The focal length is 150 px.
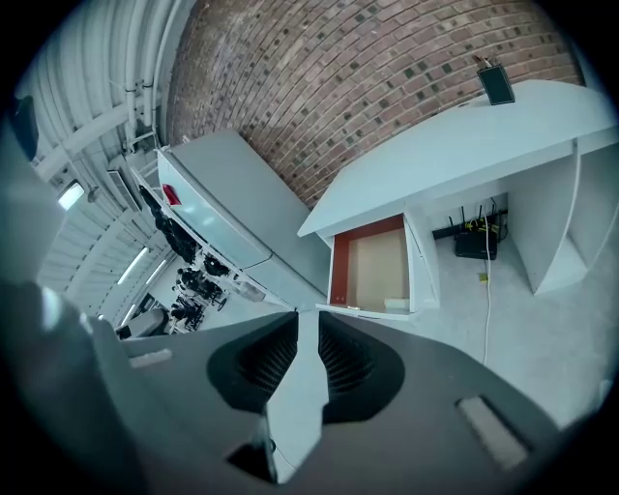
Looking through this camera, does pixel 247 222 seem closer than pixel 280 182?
Yes

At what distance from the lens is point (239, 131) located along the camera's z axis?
0.90 meters

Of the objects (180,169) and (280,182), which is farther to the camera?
(280,182)

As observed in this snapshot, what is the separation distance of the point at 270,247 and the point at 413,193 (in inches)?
27.93

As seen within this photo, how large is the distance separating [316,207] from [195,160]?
708 mm

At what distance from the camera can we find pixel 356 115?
60.2 centimetres

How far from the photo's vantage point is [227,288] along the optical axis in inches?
95.29

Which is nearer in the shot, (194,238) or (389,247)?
(389,247)

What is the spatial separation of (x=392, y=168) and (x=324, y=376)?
113.6 centimetres

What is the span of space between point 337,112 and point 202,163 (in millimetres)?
771

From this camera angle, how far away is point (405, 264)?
16.98 inches

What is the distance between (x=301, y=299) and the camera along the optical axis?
3.607 ft

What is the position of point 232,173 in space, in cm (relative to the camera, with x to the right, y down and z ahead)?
(-44.7, -39.3, 75.9)

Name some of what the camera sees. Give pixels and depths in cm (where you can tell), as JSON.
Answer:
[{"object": "router", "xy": [474, 243]}, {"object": "drawer", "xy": [372, 272], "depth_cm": 51.6}]

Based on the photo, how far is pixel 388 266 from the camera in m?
0.48

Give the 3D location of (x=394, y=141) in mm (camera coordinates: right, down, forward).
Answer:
(395, -463, 553)

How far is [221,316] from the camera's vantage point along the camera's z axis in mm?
2833

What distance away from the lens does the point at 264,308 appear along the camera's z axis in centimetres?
181.1
